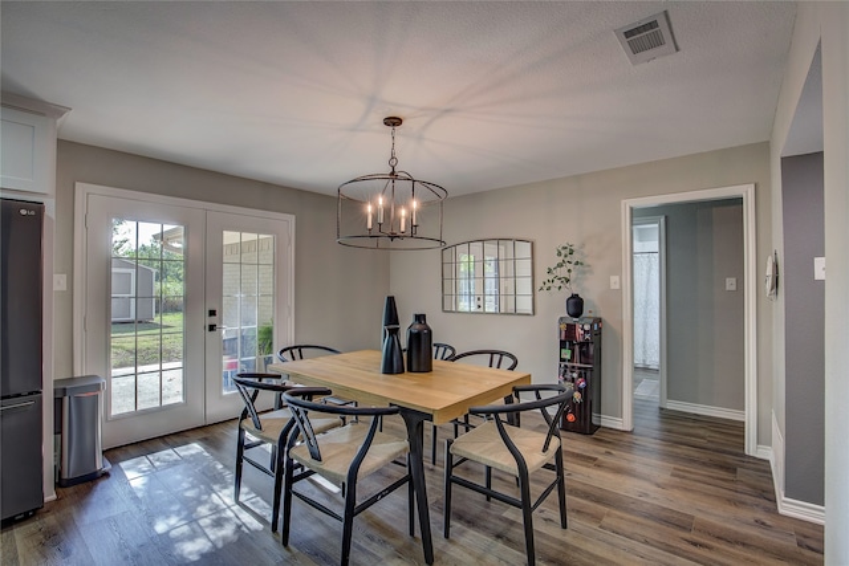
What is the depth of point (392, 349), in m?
2.609
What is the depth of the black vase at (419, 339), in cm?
265.8
